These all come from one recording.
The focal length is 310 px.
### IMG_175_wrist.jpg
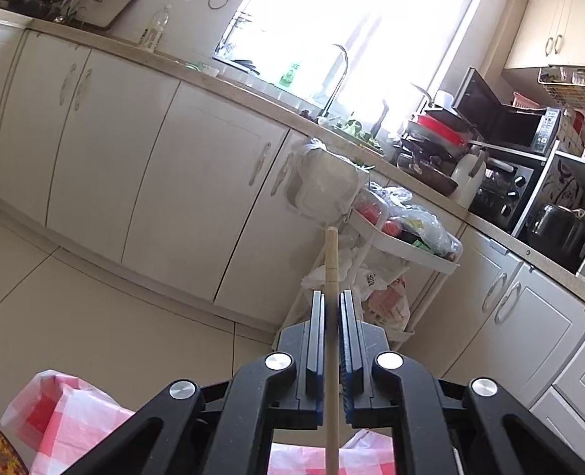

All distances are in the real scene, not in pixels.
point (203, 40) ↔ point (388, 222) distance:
49.2 inches.
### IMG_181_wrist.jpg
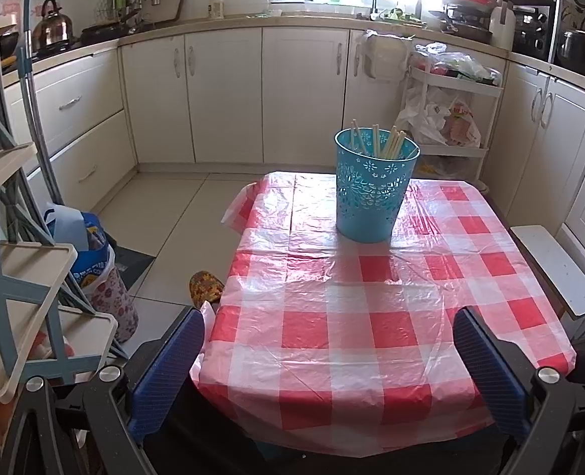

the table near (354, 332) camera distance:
14.8 inches.
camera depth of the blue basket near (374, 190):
17.3 inches.
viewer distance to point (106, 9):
51.4 inches.
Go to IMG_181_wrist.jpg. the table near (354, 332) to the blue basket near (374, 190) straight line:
8.1 inches.
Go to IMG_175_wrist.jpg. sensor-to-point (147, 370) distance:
30.7 inches.
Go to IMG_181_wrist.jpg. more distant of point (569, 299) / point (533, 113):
Point (533, 113).
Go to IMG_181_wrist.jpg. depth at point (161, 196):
56.3 inches.
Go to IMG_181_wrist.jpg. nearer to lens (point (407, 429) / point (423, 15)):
Point (407, 429).
